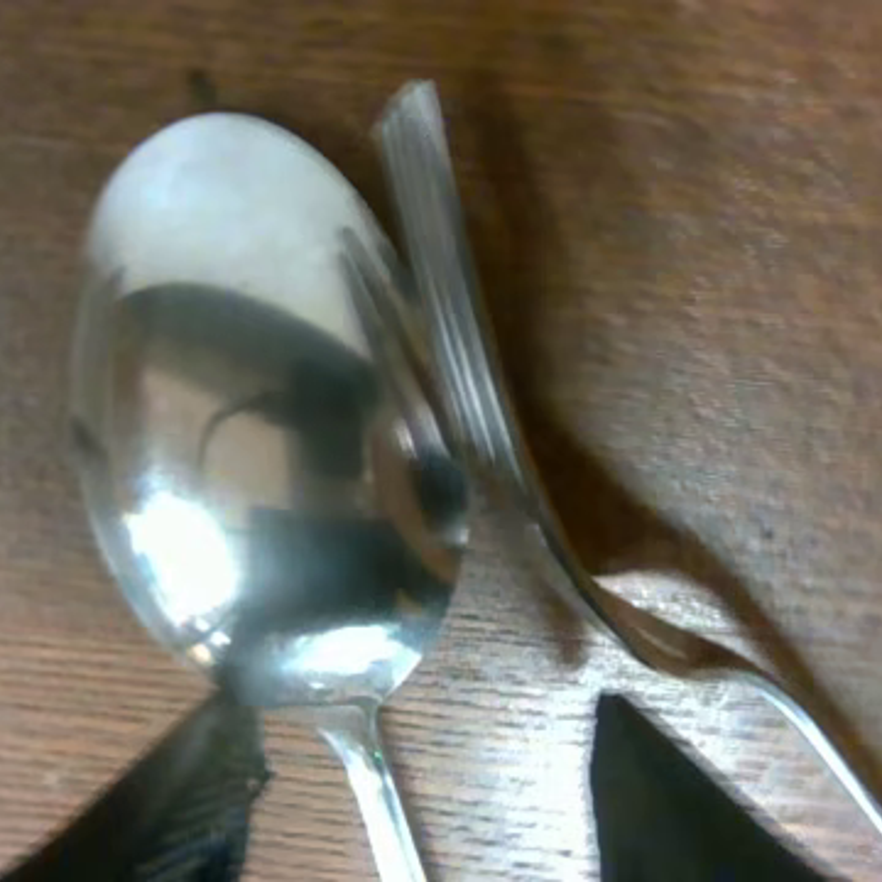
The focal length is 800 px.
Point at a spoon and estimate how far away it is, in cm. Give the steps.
Position in the image: (270, 478)
Edges: (106, 556), (450, 455)
Size in pixels = sqrt((450 - 106)^2 + (556 - 455)^2) = 359 px
Real size ≈ 4.3 cm
Distance from the camera = focal length * real size / size in pixels = 800 * 4.3 / 359 = 9.6 cm
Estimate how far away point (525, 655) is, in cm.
10.5
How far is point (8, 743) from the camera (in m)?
0.113
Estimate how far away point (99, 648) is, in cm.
10.7
